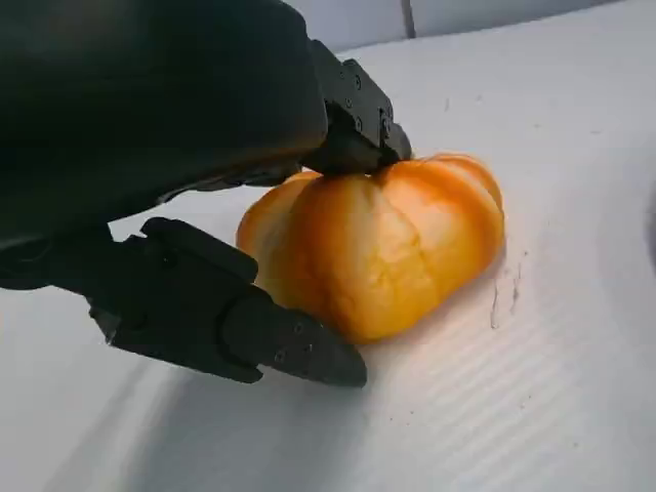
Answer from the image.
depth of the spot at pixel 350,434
Relative to the camera, the spot at pixel 350,434 sits at a depth of 0.131 meters.

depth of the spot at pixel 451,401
Relative to the camera, the spot at pixel 451,401 sits at a depth of 0.129 meters.

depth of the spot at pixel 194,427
Relative to the camera, the spot at pixel 194,427 sits at a depth of 0.151 meters.

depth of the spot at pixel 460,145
Relative to the camera, the spot at pixel 460,145 sits at a depth of 0.241 meters.

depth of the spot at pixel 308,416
Relative to the camera, the spot at pixel 308,416 sits at a depth of 0.140 meters.

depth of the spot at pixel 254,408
Relative to the camera, the spot at pixel 254,408 sits at a depth of 0.149 meters.

